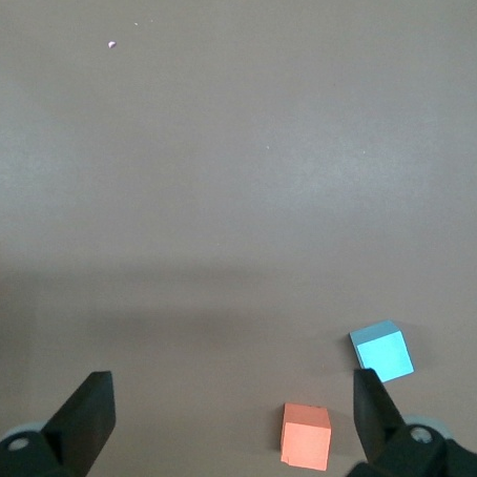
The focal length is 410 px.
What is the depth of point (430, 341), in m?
0.589
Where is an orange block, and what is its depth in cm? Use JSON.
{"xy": [307, 435], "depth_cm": 54.7}
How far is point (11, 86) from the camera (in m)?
0.594
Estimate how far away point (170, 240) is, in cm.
59.5
